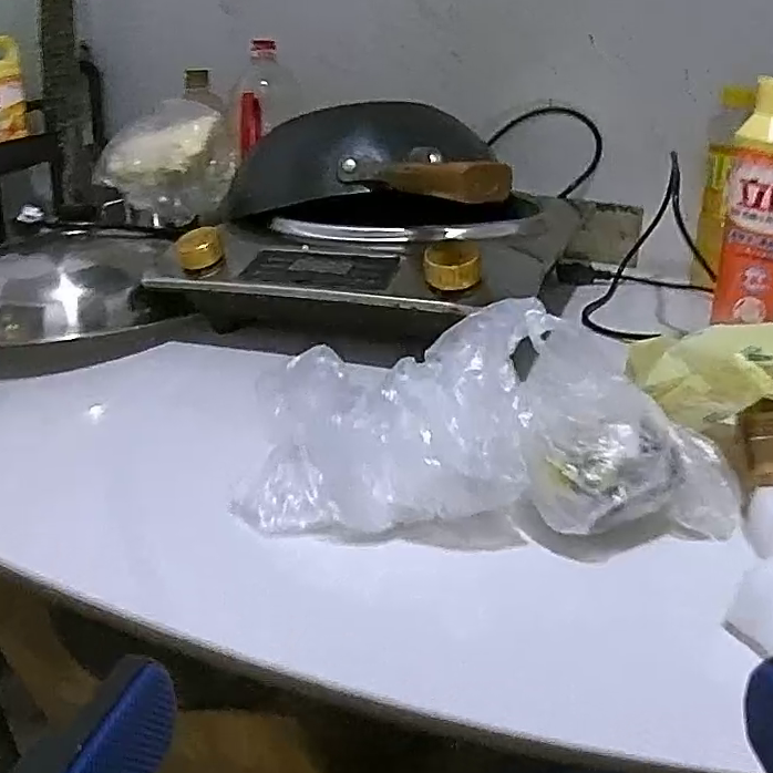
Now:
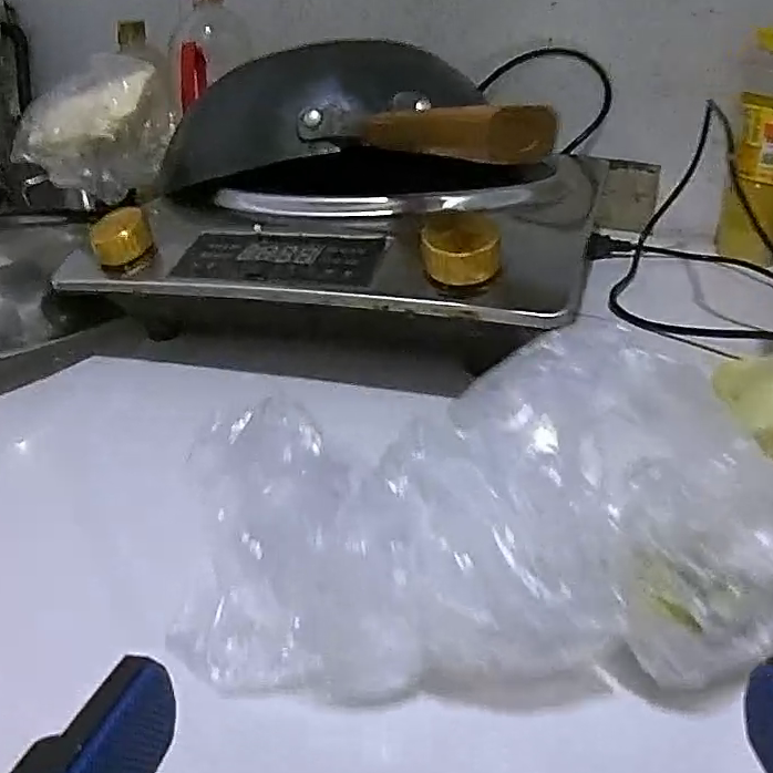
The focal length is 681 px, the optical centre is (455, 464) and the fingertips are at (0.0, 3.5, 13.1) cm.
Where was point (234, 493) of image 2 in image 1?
[285, 402]
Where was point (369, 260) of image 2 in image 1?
[387, 273]
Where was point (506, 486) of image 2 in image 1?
[453, 392]
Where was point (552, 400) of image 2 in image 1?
[484, 341]
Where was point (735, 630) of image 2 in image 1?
[604, 493]
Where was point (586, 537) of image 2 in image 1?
[501, 423]
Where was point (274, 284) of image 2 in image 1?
[316, 287]
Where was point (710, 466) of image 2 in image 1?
[587, 385]
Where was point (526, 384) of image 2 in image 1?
[470, 334]
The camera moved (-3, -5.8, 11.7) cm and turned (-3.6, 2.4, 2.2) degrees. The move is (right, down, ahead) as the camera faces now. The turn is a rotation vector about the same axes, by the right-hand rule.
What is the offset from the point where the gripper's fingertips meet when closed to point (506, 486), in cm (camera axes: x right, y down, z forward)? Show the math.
In image 1: (453, 392)
Lens distortion: small
Without the rotation = (453, 392) rotated by (3.6, -2.4, -2.2) degrees = (421, 349)
Parallax in y = 349 − 486 = -137 px
Pixels from centre = 349 − 464 = -115 px
Depth = (focal length × move down − pixels from centre × move ahead) / parallax = (681 × (-5.8) − (-115) × 11.7) / (-137) = (-3949.8 − (-1345.5)) / (-137) = -2604.3 / (-137) = 19.0 cm
Right of the camera = (x − centre x) × depth / focal length = (506 − 455) × 19.0 / 681 = 1.4 cm
Down from the camera = (y − centre y) × depth / focal length = (486 − 464) × 19.0 / 681 = 0.6 cm
From the fingertips = (right, down, depth) − fingertips = (1.4, 0.6, 19.0) − (0.0, 3.5, 13.1) = (1.4, -2.9, 5.9) cm
Between the fingers? no
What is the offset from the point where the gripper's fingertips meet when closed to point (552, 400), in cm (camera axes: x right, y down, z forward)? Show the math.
In image 1: (484, 341)
Lens distortion: small
Without the rotation = (484, 341) rotated by (3.6, -2.4, -2.2) degrees = (450, 296)
Parallax in y = 296 − 400 = -104 px
Pixels from centre = 296 − 464 = -168 px
Depth = (focal length × move down − pixels from centre × move ahead) / parallax = (681 × (-5.8) − (-168) × 11.7) / (-104) = (-3949.8 − (-1965.6)) / (-104) = -1984.2 / (-104) = 19.1 cm
Right of the camera = (x − centre x) × depth / focal length = (552 − 455) × 19.1 / 681 = 2.7 cm
Down from the camera = (y − centre y) × depth / focal length = (400 − 464) × 19.1 / 681 = -1.8 cm
From the fingertips = (right, down, depth) − fingertips = (2.7, -1.8, 19.1) − (0.0, 3.5, 13.1) = (2.7, -5.3, 6.0) cm
Between the fingers? no
